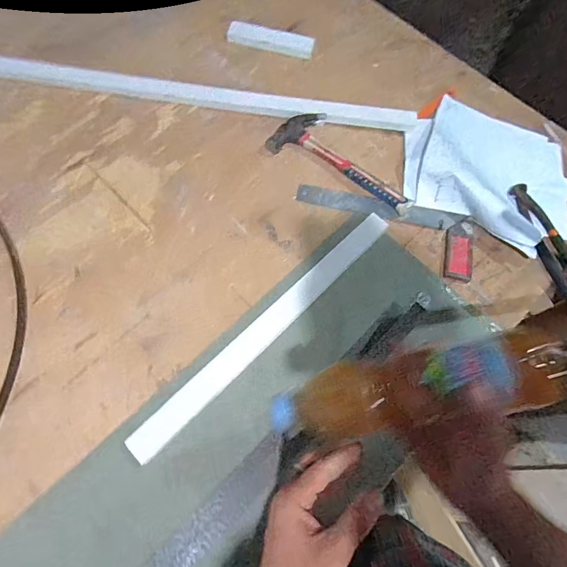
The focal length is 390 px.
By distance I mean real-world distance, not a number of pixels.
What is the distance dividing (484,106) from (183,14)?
646 mm

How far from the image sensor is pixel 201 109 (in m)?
0.73

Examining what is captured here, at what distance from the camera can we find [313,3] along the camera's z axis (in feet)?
2.68

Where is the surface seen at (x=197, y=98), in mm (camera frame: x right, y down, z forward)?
(-163, -352, 739)

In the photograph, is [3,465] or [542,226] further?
[542,226]

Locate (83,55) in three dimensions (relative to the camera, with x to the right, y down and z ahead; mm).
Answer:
(-397, -452, 772)

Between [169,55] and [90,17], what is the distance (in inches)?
9.59

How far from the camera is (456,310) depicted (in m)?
0.60

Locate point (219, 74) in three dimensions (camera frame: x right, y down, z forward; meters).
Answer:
(-0.124, -0.405, 0.753)

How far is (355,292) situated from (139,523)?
424mm

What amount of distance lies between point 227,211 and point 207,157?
0.384 ft

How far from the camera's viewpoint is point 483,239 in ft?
2.12

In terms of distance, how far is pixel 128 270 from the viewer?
2.032 feet

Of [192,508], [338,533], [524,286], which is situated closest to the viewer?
[338,533]

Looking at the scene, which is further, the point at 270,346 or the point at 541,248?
the point at 541,248

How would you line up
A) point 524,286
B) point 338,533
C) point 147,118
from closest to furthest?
point 338,533
point 524,286
point 147,118

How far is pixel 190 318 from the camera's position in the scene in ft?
1.95

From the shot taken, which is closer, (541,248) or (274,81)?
(541,248)

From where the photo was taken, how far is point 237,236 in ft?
2.12

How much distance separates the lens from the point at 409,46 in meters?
0.79

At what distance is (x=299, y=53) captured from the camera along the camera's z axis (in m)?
0.77

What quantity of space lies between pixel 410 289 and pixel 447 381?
12.25 inches

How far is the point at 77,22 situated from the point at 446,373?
1009mm
